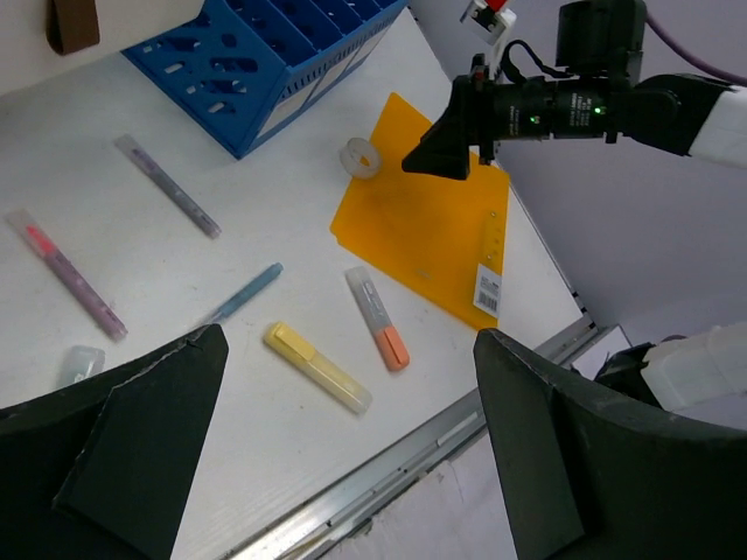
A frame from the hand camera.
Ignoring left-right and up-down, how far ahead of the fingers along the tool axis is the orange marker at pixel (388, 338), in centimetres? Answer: 17.8 centimetres
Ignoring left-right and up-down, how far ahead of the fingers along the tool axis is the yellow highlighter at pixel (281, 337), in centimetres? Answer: 13.9 centimetres
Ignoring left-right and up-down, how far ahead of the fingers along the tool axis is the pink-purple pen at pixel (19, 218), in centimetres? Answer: 16.8 centimetres
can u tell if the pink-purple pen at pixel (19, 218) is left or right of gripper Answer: left
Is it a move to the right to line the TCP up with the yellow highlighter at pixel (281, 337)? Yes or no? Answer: no
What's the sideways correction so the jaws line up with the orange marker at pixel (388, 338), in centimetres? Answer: right 2.8 centimetres
